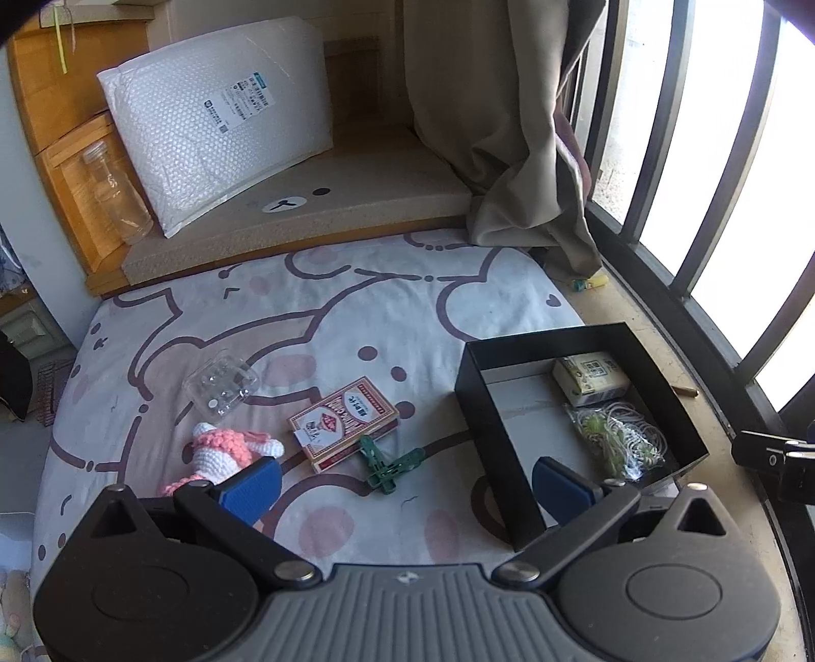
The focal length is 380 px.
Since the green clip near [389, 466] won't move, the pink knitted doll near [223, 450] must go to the right in the image to meet it.
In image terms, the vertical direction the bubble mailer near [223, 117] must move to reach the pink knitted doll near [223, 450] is down.
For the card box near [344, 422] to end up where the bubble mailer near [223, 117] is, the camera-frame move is 0.241 m left, 0.458 m up and 0.132 m forward.
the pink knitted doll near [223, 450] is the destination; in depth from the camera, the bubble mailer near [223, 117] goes closer
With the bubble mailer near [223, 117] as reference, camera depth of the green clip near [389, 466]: closer.
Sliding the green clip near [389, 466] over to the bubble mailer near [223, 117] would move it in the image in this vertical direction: up.
